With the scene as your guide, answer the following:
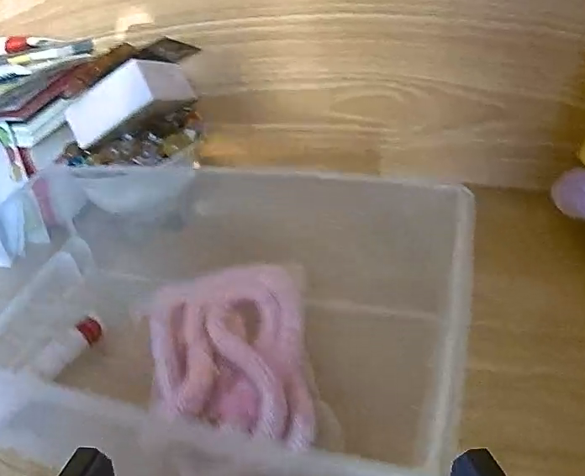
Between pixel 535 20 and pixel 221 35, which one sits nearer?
pixel 535 20

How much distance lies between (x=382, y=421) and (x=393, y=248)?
0.090 metres

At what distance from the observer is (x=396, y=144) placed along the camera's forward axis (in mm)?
388

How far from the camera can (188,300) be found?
26.0cm

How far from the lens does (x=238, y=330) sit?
0.244 m

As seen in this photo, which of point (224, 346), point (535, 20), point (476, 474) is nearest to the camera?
point (476, 474)

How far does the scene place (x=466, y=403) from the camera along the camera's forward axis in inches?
8.79

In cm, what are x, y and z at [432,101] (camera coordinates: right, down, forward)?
(10.1, -10.2, 36.2)

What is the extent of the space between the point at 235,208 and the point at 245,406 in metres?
0.116

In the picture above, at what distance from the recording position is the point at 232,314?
253 mm

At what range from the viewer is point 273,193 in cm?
27.1

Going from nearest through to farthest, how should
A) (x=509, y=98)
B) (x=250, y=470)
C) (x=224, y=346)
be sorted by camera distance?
(x=250, y=470)
(x=224, y=346)
(x=509, y=98)

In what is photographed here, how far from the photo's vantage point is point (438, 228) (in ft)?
0.824

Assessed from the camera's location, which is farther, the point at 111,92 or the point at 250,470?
the point at 111,92

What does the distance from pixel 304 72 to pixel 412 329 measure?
209 millimetres

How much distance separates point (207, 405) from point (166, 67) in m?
0.265

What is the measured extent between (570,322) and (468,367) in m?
0.073

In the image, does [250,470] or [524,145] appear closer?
[250,470]

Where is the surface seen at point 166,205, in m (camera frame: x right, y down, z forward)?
(-0.073, -0.020, 0.296)

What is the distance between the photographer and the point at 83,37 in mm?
396

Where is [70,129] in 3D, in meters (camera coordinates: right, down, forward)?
(-0.170, -0.089, 0.373)

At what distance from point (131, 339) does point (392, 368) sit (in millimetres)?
141

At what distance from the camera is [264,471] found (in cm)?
13.7
